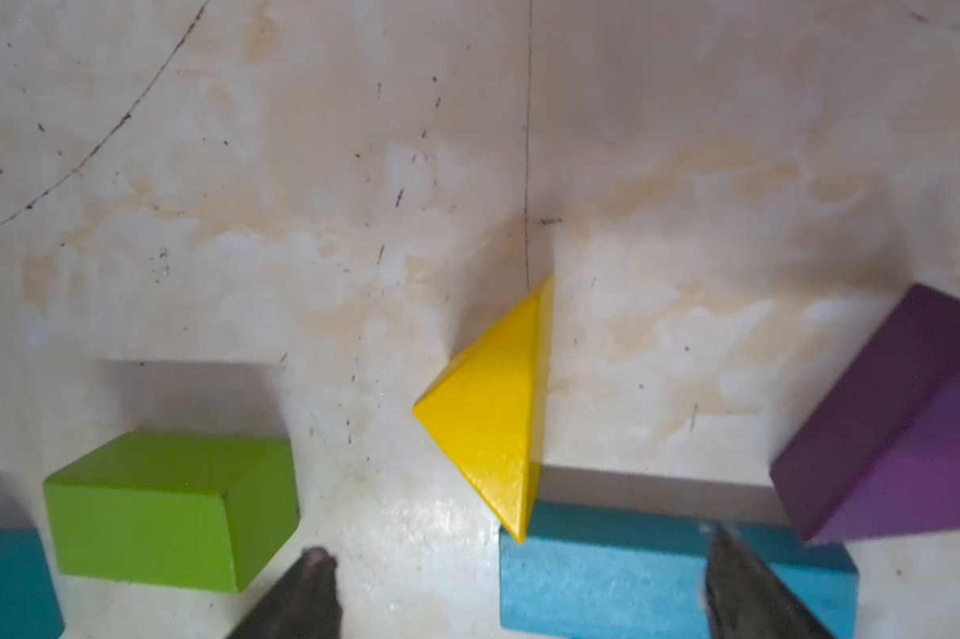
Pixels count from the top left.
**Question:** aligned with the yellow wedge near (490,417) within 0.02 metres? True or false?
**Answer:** True.

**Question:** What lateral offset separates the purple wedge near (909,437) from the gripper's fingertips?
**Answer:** That's 0.079 metres to the right.

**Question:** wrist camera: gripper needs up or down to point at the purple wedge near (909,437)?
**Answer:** Up, in the camera frame.

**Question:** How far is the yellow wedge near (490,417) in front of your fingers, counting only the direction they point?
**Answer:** Something like 0.036 metres.

